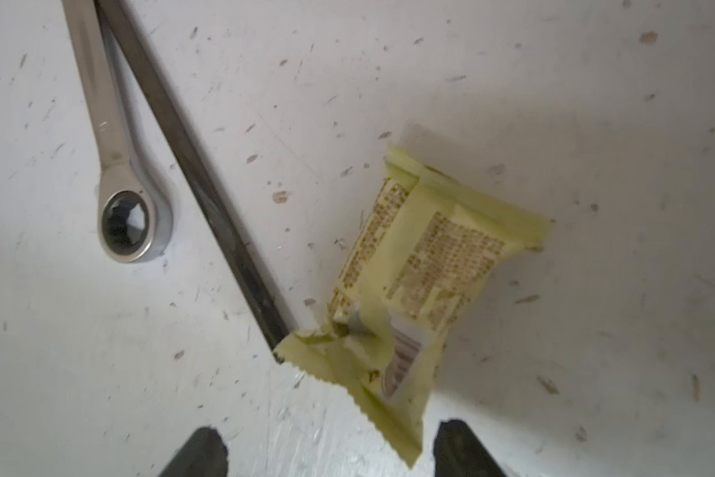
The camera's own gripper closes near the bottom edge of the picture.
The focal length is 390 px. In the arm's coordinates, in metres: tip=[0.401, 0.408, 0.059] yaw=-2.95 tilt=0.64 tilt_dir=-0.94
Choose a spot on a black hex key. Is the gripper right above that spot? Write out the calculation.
Black hex key: at (179, 142)
Spot straight below the gripper: (361, 396)
Gap right in the image ≈ -0.076 m
Gap up in the image ≈ 0.092 m
Image right, in the arm's axes = (cos(yaw), sin(yaw)) = (cos(-2.95), sin(-2.95)) = (-0.982, -0.190)
Image up, in the arm's axes = (-sin(yaw), cos(yaw)) = (0.190, -0.982)
Move = gap right × image right + gap up × image up = -0.076 × (-0.982, -0.190) + 0.092 × (0.190, -0.982) = (0.092, -0.076) m
New position = tip + move = (0.401, 0.408) + (0.092, -0.076) = (0.493, 0.332) m
Length of the move = √(0.092² + (-0.076)²) = 0.119 m
Lined up (within 0.02 m)? 0.119 ≥ 0.02, so no
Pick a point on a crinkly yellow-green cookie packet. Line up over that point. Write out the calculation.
Crinkly yellow-green cookie packet: at (419, 262)
Spot straight below the gripper: (361, 396)
Gap right in the image ≈ 0.023 m
Gap up in the image ≈ 0.043 m
Image right, in the arm's axes = (cos(yaw), sin(yaw)) = (cos(-2.95), sin(-2.95)) = (-0.982, -0.190)
Image up, in the arm's axes = (-sin(yaw), cos(yaw)) = (0.190, -0.982)
Move = gap right × image right + gap up × image up = 0.023 × (-0.982, -0.190) + 0.043 × (0.190, -0.982) = (-0.014, -0.047) m
New position = tip + move = (0.401, 0.408) + (-0.014, -0.047) = (0.387, 0.361) m
Length of the move = √((-0.014)² + (-0.047)²) = 0.049 m
Already lined up (within 0.02 m)? 0.049 ≥ 0.02, so no
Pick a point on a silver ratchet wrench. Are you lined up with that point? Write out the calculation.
Silver ratchet wrench: at (94, 70)
Spot straight below the gripper: (361, 396)
Gap right in the image ≈ -0.123 m
Gap up in the image ≈ 0.128 m
Image right, in the arm's axes = (cos(yaw), sin(yaw)) = (cos(-2.95), sin(-2.95)) = (-0.982, -0.190)
Image up, in the arm's axes = (-sin(yaw), cos(yaw)) = (0.190, -0.982)
Move = gap right × image right + gap up × image up = -0.123 × (-0.982, -0.190) + 0.128 × (0.190, -0.982) = (0.145, -0.102) m
New position = tip + move = (0.401, 0.408) + (0.145, -0.102) = (0.546, 0.306) m
Length of the move = √(0.145² + (-0.102)²) = 0.177 m
Lined up (within 0.02 m)? 0.177 ≥ 0.02, so no
